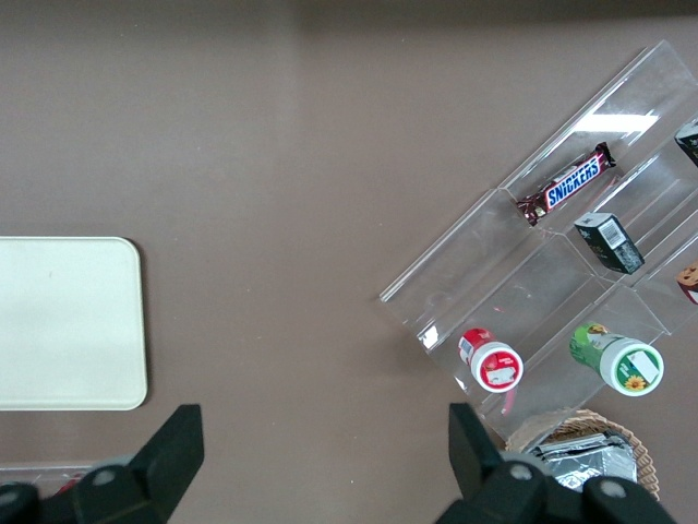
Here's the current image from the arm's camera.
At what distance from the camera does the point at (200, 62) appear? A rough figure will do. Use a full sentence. In this image, the depth of the point at (200, 62) is roughly 591 millimetres.
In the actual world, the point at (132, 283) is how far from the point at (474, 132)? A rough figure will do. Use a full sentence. Going straight from the point at (132, 283) to the point at (474, 132) covers 530 millimetres.
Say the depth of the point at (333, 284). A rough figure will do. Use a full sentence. The point at (333, 284) appears at a camera distance of 625 millimetres.
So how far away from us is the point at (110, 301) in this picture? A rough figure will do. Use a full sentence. From where the picture was taken, the point at (110, 301) is about 630 millimetres away.
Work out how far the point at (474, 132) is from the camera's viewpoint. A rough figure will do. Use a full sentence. From where the picture was taken, the point at (474, 132) is about 600 millimetres away.
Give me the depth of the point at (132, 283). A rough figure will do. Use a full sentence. From the viewpoint of this photo, the point at (132, 283) is 625 millimetres away.
